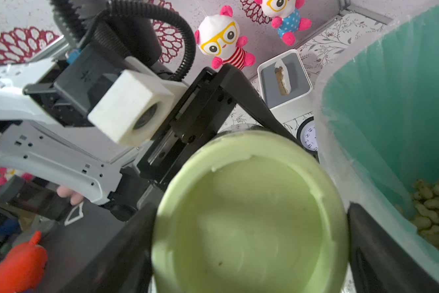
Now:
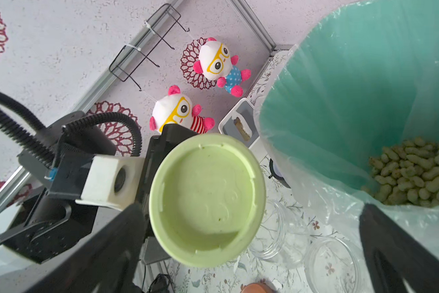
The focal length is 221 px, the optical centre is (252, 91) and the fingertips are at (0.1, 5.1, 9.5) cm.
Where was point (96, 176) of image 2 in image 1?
[117, 99]
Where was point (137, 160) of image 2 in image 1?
[177, 92]
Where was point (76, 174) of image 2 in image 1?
[94, 81]
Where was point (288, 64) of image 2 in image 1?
[385, 38]
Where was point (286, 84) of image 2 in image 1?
[370, 62]
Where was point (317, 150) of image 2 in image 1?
[372, 152]
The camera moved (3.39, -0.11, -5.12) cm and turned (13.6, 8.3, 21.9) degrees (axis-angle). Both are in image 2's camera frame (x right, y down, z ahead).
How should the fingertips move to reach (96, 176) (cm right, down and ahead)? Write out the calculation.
Match in image 1: (117, 99)
Lens distortion: small, but non-square pixels can throw off triangulation
Depth by eye ≈ 16.5 cm
Right of the camera ≈ -11.7 cm
Down from the camera ≈ 5.9 cm
From the fingertips = (right, down, depth) − fingertips = (-11.7, 5.9, 16.5) − (0.1, 5.1, 9.5) = (-11.8, 0.8, 7.0) cm
Between the fingers? no
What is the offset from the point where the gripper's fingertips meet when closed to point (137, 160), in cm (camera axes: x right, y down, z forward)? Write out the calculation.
Match in image 1: (177, 92)
Lens distortion: small, but non-square pixels can throw off triangulation
Depth by eye ≈ 22.4 cm
Right of the camera ≈ -11.7 cm
Down from the camera ≈ 6.5 cm
From the fingertips = (right, down, depth) − fingertips = (-11.7, 6.5, 22.4) − (0.1, 5.1, 9.5) = (-11.8, 1.4, 12.9) cm
Between the fingers? no
